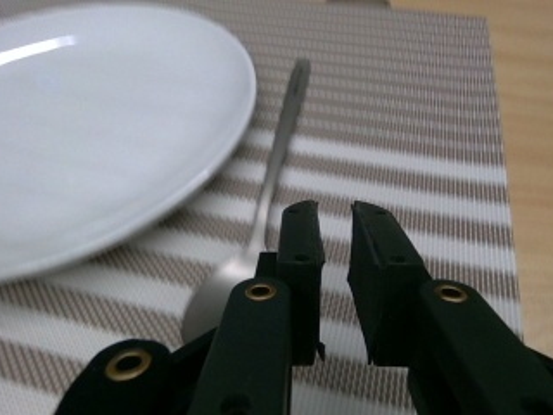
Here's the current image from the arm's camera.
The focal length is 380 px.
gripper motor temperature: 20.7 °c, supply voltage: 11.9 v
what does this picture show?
a black gripper reaching over a striped placemat with a metal spoon and a white plate on it.

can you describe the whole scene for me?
a shiny white plate sits on a striped, woven-looking placemat, with a silver spoon lying beside it. the two black fingers of a gripper reach in from the bottom, with brass-coloured rings on them. a bit of light wood surface shows past the edge of the mat on the right.

Tell me: the round white plate at column 66, row 130 or point column 6, row 389, which is nearer the camera?
point column 6, row 389

How far does the camera sit from point column 149, row 242? I need it in mm.
159

Guess how far the silver metal spoon at column 270, row 185 is from the lens. I need it in mm.
172

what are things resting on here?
a striped placemat on light wood

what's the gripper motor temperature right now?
20.7 °c

